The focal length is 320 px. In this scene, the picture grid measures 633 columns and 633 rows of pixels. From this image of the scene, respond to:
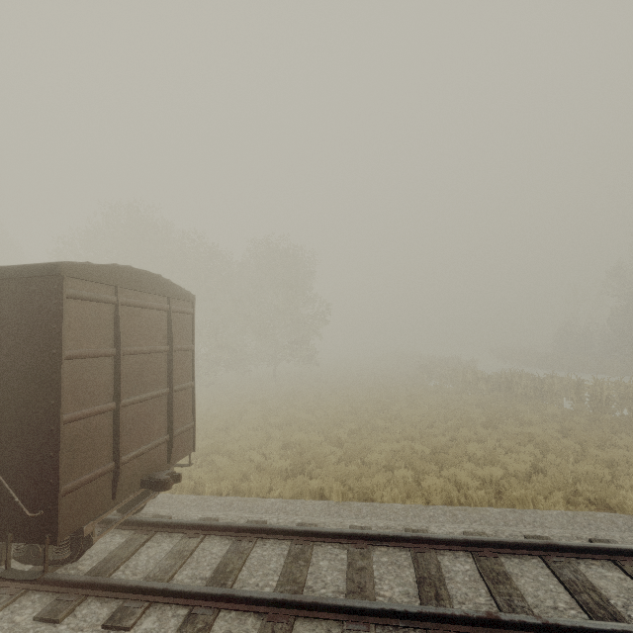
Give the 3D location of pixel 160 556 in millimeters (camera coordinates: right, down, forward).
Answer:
(-2705, 4165, 5496)

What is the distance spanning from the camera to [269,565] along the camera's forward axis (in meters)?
5.19

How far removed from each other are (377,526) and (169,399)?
4.84 meters

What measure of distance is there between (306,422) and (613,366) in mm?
30698

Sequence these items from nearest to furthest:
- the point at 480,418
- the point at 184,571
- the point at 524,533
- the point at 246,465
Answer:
the point at 184,571, the point at 524,533, the point at 246,465, the point at 480,418

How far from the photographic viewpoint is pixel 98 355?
4.81m

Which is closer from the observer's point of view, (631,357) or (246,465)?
(246,465)

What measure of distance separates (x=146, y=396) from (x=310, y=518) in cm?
410

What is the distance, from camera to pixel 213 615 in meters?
4.20

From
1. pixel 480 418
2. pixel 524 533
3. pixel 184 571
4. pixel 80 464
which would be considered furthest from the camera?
pixel 480 418

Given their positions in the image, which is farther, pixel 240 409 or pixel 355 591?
pixel 240 409

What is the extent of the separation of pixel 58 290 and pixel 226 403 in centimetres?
1692

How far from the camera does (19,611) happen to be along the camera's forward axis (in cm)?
444

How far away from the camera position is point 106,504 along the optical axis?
16.0ft

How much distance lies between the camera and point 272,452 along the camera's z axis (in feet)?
36.4

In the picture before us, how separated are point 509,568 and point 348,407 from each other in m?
12.5

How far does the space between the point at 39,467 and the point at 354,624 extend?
4545 millimetres

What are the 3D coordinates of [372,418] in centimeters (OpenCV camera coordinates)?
(270, 496, 1532)

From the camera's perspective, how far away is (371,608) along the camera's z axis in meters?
4.04

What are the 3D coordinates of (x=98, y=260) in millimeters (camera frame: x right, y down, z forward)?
(-18508, -4742, 26859)

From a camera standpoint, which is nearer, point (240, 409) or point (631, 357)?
point (240, 409)

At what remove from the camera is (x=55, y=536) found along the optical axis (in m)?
4.06

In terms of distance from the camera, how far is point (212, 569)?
5.14 meters
